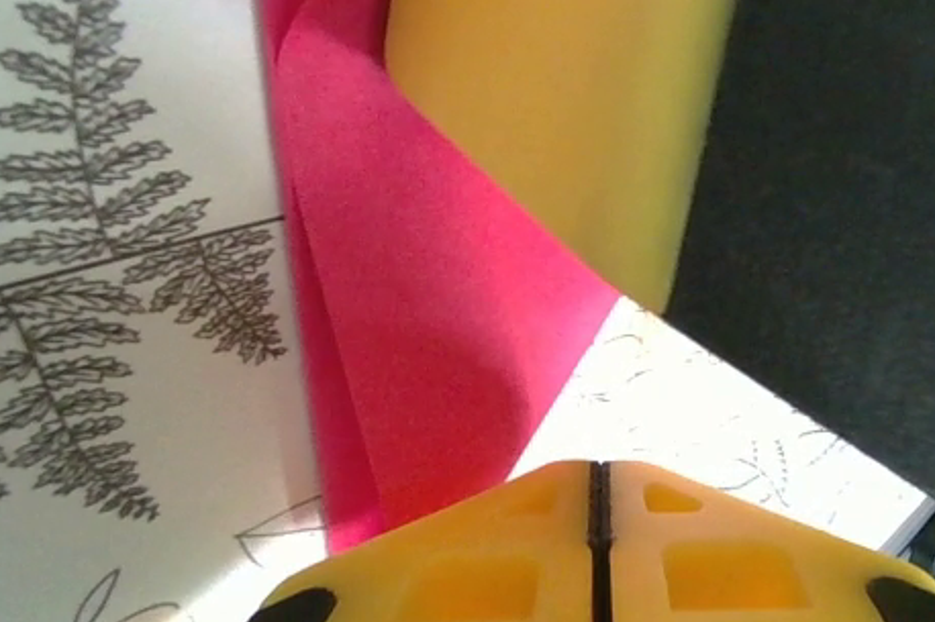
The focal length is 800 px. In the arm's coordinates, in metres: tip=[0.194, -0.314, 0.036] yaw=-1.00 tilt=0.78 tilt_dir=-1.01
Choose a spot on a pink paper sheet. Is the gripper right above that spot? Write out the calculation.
Pink paper sheet: pixel (448, 317)
Going straight down, the gripper lands at: (489, 412)
Error right in the image: about -0.004 m
Error up in the image: about 0.018 m
Image right, in the arm's axes = (cos(yaw), sin(yaw)) = (cos(-1.00), sin(-1.00)) = (0.540, -0.841)
Image up, in the arm's axes = (-sin(yaw), cos(yaw)) = (0.841, 0.540)
Move = error right * image right + error up * image up = -0.004 * (0.540, -0.841) + 0.018 * (0.841, 0.540) = (0.013, 0.013) m
New position = tip + move = (0.194, -0.314) + (0.013, 0.013) = (0.207, -0.301) m
Distance to move = sqrt(0.013^2 + 0.013^2) = 0.018 m
Lined up (within 0.02 m)? 0.018 < 0.02, so yes
